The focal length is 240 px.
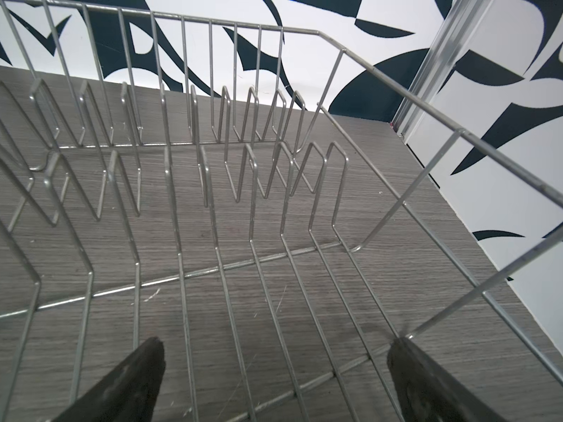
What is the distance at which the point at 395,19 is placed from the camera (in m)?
0.371

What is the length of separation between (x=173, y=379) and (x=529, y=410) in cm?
23.8

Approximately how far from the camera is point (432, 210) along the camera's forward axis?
293 mm

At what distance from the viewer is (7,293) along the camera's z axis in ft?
0.489

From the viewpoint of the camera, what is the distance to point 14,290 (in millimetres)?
151

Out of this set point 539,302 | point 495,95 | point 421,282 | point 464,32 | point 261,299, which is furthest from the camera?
point 464,32

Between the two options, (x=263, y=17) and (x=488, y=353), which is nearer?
(x=488, y=353)

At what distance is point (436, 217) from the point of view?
28.5 centimetres

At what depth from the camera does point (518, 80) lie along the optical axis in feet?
0.986

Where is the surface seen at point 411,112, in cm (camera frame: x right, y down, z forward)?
(24.6, -17.5, 45.0)

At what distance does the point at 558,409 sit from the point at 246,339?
22.5 centimetres

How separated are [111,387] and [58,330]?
0.116m

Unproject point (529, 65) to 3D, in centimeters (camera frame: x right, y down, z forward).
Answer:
(29.9, -16.4, 29.0)

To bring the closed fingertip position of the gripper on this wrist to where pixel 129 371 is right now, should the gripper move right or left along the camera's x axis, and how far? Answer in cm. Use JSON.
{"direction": "left", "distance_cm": 4.6}

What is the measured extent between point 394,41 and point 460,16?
0.090 metres

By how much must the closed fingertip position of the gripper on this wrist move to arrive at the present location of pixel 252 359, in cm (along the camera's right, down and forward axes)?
(-1.6, 3.8, 5.7)

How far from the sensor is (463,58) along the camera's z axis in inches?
14.75

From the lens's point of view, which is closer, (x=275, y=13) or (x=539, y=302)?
(x=539, y=302)

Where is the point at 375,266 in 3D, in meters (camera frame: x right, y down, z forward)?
(0.087, 0.048, 0.219)

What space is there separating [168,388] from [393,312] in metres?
0.166

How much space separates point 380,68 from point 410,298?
376mm

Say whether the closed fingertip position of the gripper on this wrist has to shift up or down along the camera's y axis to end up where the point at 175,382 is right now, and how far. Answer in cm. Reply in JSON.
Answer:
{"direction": "down", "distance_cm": 4.2}

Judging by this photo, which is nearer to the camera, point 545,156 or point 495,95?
point 545,156

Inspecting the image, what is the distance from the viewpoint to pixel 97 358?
13.6cm

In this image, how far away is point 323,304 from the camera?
18.4 centimetres

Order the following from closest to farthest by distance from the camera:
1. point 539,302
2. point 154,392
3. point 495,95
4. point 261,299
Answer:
point 154,392, point 261,299, point 539,302, point 495,95

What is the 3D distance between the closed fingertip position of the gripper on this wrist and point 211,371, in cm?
7.5
